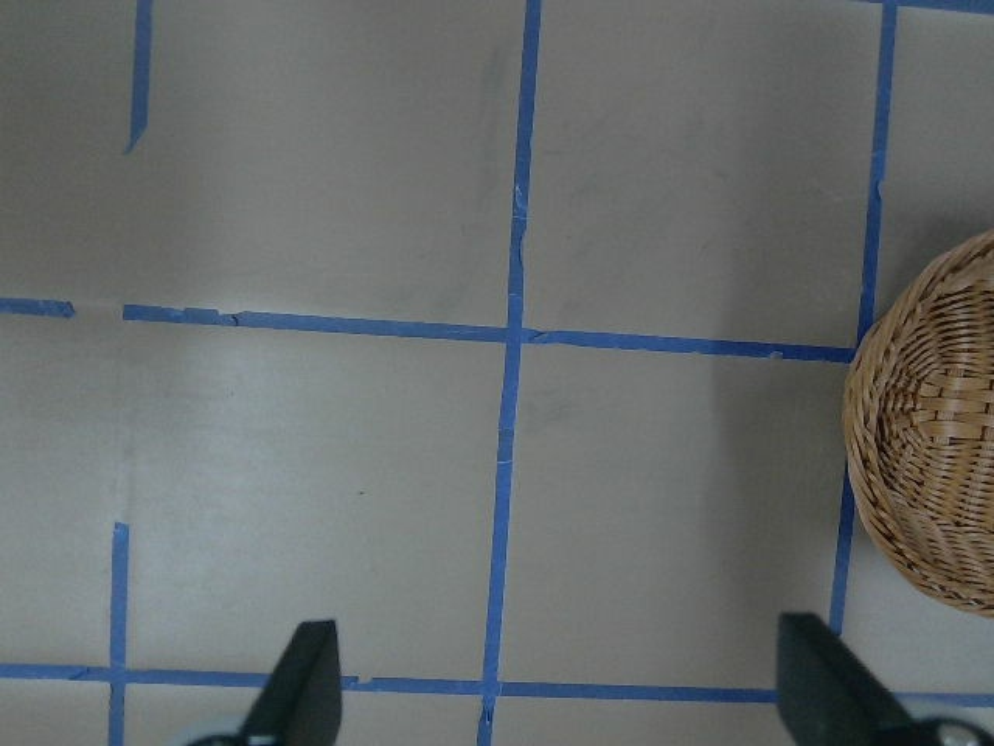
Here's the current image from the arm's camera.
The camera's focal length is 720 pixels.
[request] In this picture, the wicker basket @ (932, 421) is left of the gripper or right?
[reply] right
[request] What is the forward (approach-axis) distance from the jaw tips to the wicker basket @ (932, 421) (m)? Just the number.
[reply] 0.321
